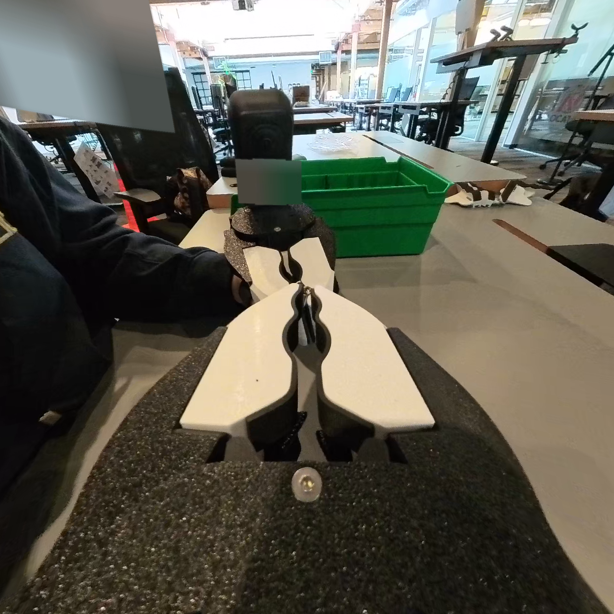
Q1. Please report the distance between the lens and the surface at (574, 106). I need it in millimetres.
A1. 3629 mm

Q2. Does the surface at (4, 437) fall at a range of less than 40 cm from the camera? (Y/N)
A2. Y

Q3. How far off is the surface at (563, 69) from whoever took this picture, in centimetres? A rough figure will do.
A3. 370 cm

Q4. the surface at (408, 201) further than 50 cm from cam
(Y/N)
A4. N

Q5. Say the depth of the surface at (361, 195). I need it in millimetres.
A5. 327 mm

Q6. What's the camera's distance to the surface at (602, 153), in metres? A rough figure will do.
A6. 3.07 m

